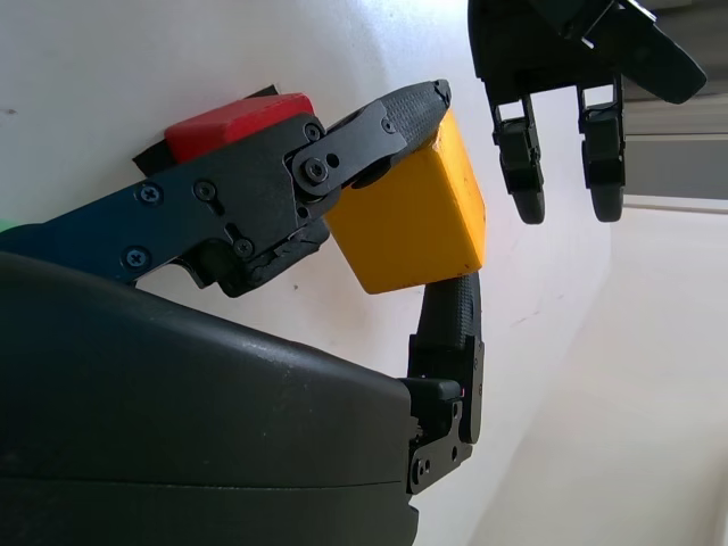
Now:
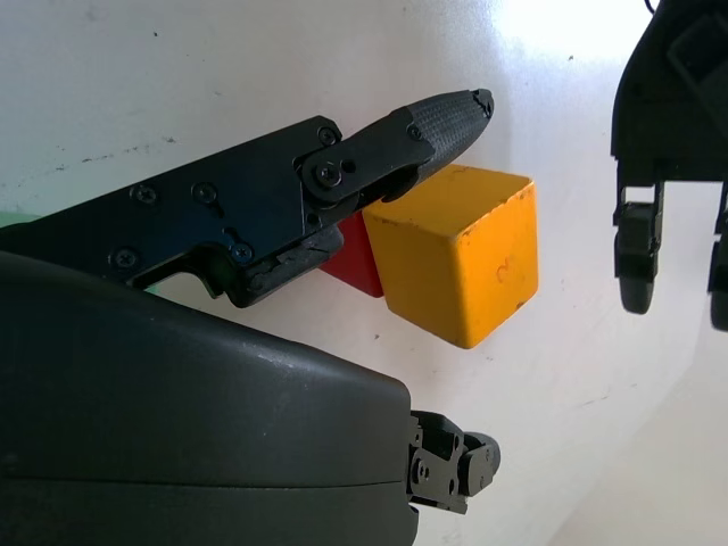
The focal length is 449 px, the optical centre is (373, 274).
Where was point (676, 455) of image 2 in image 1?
[609, 351]
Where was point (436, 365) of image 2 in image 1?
[364, 306]
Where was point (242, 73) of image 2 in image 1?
[77, 29]
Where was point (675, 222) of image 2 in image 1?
[566, 137]
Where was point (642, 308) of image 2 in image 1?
[538, 218]
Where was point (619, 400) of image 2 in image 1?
[550, 313]
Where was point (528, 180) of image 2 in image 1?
moved
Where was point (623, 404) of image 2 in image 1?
[555, 315]
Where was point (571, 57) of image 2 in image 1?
out of view
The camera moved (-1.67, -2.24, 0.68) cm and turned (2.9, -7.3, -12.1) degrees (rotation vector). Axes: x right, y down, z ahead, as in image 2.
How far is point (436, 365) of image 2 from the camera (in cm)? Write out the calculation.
In image 1: (364, 306)
Lens distortion: small
Without the rotation = (364, 306) rotated by (-2.9, 7.3, 12.1) degrees = (412, 332)
Parallax in y = 332 - 365 = -33 px
Pixels from centre = 332 - 274 = 58 px
Depth = (focal length × move down - pixels from centre × move ahead) / parallax = (449 × (-2.24) - 58 × 0.68) / (-33) = (-1005.76 - 39.44) / (-33) = -1045.2 / (-33) = 31.7 cm
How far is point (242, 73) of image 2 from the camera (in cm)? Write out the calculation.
In image 1: (77, 29)
Lens distortion: small
Without the rotation = (77, 29) rotated by (-2.9, 7.3, 12.1) degrees = (208, 26)
Parallax in y = 26 - 73 = -47 px
Pixels from centre = 26 - 274 = -248 px
Depth = (focal length × move down - pixels from centre × move ahead) / parallax = (449 × (-2.24) - (-248) × 0.68) / (-47) = (-1005.76 - (-168.64)) / (-47) = -837.12 / (-47) = 17.8 cm
